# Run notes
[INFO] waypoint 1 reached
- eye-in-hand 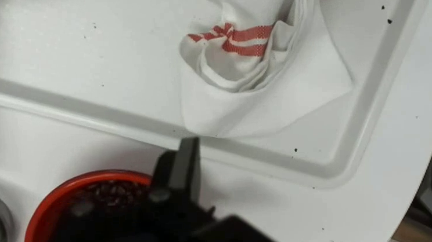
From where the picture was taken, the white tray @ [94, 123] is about 0.40m away.
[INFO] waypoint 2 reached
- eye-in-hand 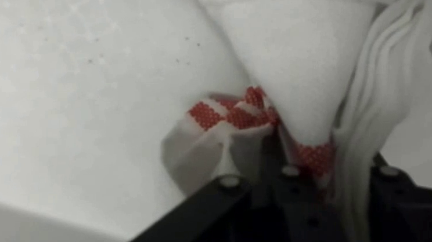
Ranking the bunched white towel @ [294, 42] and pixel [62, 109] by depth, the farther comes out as pixel [62, 109].
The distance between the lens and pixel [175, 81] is 0.18m.
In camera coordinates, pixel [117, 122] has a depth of 0.19m.
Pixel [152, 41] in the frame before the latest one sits 0.40m from the camera.
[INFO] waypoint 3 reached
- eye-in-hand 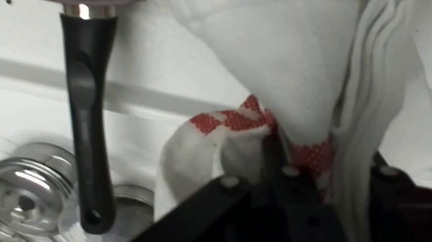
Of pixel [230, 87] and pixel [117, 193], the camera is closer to pixel [230, 87].
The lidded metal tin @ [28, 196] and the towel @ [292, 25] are 0.36m apart.
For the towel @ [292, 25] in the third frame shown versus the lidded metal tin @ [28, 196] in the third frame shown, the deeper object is the lidded metal tin.
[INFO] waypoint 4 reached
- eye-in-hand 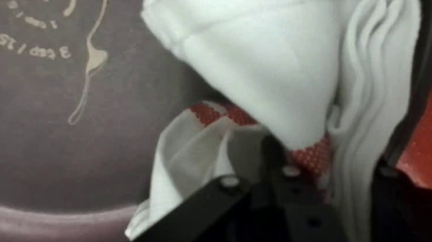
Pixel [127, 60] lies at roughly 0.20m from the camera.
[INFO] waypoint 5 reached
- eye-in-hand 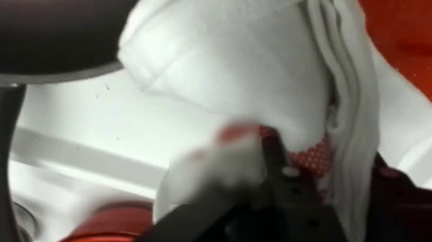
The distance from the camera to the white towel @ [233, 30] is 0.13m.
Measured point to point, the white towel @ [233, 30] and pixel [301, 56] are 0.02m apart.
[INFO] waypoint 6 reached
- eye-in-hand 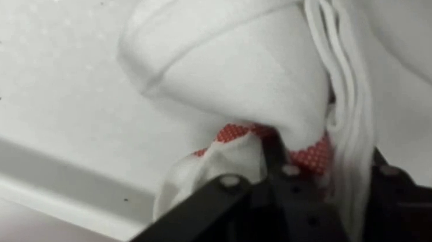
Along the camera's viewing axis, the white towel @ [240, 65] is 0.14m out.
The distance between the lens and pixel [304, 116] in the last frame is 0.14m.
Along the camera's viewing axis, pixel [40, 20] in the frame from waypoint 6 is 0.20m out.
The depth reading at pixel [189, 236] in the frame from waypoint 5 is 0.10m.
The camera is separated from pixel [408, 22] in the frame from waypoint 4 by 0.13m.
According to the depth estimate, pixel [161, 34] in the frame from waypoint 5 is 0.14m from the camera.
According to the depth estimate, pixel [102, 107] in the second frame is 0.19m from the camera.
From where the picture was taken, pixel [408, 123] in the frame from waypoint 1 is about 0.43m away.
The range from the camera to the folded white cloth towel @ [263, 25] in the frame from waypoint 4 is 0.13m.
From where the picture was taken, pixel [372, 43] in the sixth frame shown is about 0.20m away.
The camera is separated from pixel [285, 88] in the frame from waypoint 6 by 0.14m.
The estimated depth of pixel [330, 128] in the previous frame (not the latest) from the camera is 0.14m.
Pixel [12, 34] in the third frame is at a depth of 0.38m.
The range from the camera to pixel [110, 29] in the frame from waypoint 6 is 0.20m.
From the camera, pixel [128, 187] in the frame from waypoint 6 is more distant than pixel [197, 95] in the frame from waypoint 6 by 0.08m.
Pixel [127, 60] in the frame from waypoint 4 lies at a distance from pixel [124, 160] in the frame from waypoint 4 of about 0.05m.
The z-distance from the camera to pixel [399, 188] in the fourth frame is 0.12m.
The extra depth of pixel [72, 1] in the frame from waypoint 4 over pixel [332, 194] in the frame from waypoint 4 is 0.05m.
